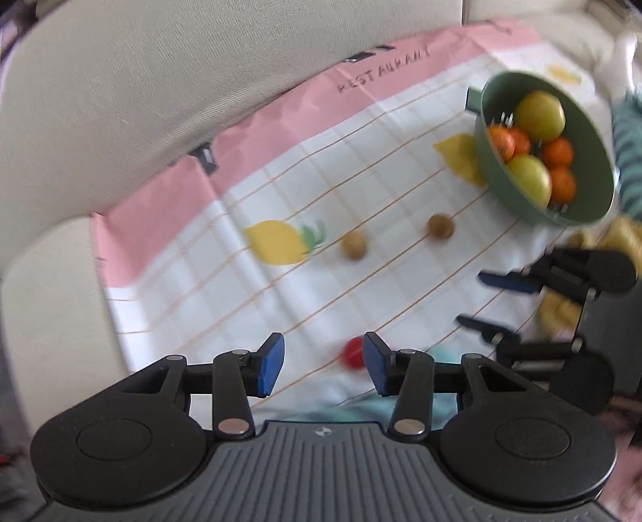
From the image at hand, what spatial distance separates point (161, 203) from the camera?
13.44 inches

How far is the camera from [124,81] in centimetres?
24.3

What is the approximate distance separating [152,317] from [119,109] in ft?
0.867

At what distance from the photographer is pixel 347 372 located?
0.922 feet

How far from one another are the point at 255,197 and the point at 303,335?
156 mm

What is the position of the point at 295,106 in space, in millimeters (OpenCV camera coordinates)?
(-34, -203, 333)

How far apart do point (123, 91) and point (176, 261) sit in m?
0.226

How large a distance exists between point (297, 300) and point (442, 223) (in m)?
0.164

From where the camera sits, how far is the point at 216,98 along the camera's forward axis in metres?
0.328

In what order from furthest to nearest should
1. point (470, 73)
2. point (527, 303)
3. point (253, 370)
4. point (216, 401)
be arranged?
point (470, 73) > point (527, 303) > point (253, 370) > point (216, 401)

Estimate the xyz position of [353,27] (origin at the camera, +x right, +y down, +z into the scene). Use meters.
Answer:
(0.044, -0.346, 0.324)

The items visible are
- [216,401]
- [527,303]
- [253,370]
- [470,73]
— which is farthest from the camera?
[470,73]

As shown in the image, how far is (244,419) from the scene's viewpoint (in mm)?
63

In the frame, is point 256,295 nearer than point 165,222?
Yes

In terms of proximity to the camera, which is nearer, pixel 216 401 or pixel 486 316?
pixel 216 401

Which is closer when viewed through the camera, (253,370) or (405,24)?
(253,370)

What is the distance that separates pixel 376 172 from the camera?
1.021 ft

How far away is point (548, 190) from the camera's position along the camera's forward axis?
0.245m

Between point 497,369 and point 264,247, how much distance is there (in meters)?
0.260

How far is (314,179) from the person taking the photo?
1.035 feet

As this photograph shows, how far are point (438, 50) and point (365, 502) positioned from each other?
19.65 inches

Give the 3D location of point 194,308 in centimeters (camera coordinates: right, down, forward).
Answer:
(-14.4, 4.4, 31.4)

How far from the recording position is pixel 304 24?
11.63 inches
